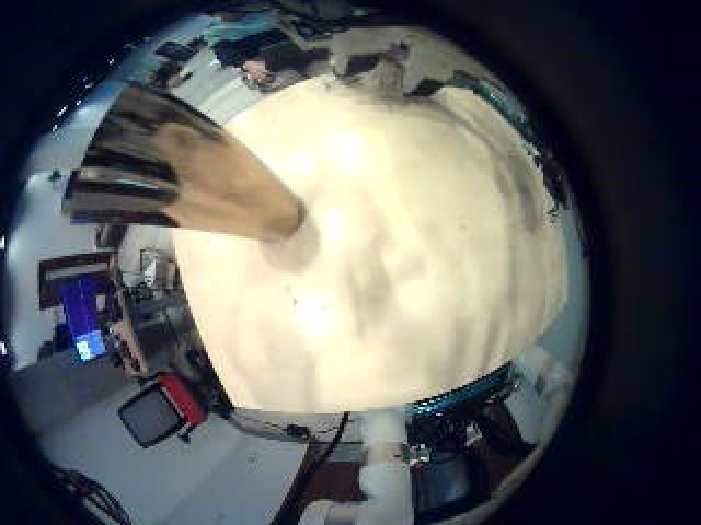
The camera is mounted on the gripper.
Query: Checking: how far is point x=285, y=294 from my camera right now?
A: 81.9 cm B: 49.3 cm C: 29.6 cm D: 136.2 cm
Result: C: 29.6 cm
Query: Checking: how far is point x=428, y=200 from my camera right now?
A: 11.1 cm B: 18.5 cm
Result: B: 18.5 cm
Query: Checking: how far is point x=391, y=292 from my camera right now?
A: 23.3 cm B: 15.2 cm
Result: A: 23.3 cm
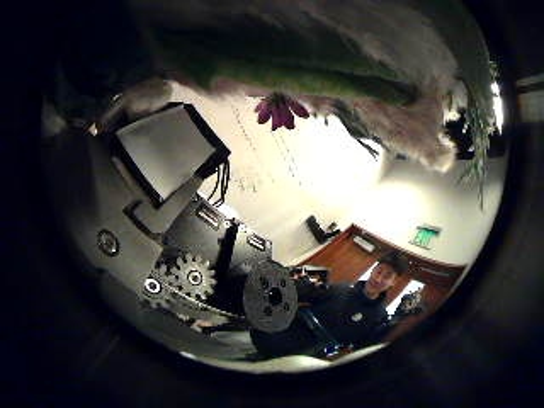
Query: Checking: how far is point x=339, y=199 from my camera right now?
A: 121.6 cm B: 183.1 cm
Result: A: 121.6 cm
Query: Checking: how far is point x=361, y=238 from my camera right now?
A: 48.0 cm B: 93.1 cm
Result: B: 93.1 cm
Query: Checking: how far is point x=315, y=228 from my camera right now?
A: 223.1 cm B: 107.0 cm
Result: B: 107.0 cm
